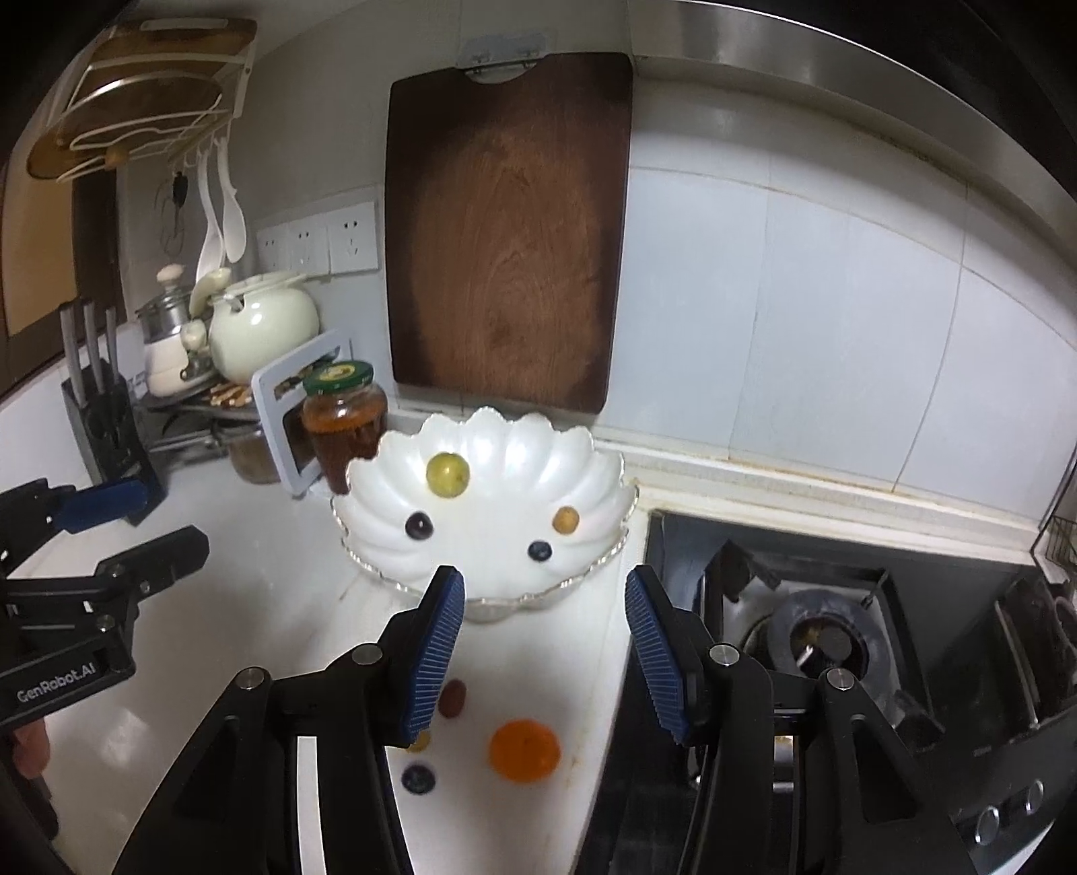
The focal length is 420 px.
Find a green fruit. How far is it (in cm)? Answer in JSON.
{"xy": [446, 472], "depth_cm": 43.0}
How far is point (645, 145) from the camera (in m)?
0.30
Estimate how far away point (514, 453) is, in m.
0.49
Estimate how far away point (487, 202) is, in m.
0.35
